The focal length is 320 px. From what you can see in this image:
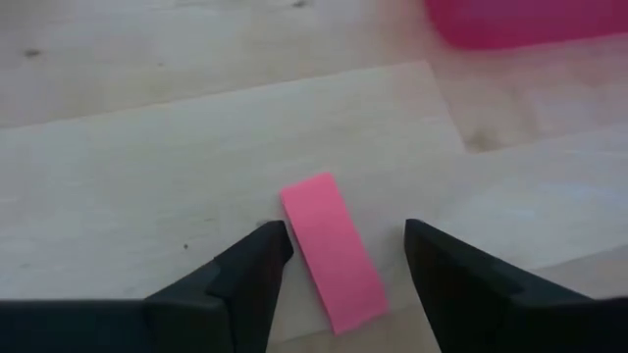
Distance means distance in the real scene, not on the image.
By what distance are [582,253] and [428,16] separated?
102 millimetres

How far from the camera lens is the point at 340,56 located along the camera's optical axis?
12.0cm

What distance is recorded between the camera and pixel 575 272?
100mm

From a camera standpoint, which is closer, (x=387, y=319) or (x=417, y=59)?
(x=387, y=319)

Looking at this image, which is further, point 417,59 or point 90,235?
point 417,59

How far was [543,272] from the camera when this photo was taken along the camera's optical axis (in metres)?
0.10

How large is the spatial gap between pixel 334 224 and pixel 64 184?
88mm

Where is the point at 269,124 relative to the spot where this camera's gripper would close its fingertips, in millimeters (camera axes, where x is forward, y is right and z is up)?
(1, -27, 38)

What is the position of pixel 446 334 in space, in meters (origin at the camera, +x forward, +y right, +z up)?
(0.079, 0.033, -0.039)

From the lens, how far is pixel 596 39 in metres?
0.13

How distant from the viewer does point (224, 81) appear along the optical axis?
4.52 inches

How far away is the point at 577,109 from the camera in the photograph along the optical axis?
0.384 feet

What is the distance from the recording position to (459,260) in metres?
0.07

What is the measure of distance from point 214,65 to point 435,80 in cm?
8.2

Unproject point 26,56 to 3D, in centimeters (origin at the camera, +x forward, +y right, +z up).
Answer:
(11.5, -10.6, 4.5)

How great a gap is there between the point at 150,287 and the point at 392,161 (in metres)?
0.09

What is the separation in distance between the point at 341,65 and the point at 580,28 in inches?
3.90

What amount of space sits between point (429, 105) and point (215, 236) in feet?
0.28

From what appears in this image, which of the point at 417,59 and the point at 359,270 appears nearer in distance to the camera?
the point at 359,270

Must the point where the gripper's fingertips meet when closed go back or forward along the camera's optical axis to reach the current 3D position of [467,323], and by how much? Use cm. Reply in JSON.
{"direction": "back", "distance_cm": 3.9}

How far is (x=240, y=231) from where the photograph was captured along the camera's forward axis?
0.10 meters

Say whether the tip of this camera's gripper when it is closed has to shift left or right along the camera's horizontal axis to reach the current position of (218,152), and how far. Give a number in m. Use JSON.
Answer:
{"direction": "left", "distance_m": 0.043}

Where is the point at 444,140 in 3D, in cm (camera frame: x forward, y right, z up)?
(11.1, 4.5, 1.4)

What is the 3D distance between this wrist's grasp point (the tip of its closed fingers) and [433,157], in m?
0.04

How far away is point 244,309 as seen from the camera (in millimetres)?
68
